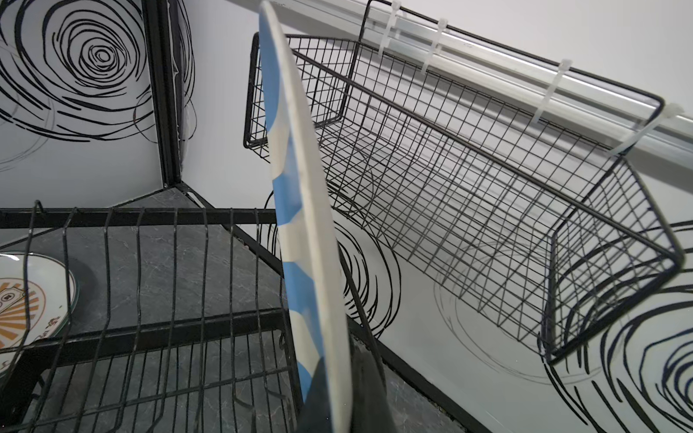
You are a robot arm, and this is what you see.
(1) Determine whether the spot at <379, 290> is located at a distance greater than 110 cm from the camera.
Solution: No
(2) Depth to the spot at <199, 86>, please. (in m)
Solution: 0.566 m
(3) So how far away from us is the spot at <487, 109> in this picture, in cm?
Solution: 28.3 cm
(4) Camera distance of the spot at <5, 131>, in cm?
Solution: 43.2 cm
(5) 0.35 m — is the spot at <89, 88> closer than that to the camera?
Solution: No
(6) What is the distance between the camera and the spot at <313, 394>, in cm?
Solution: 7.5 cm
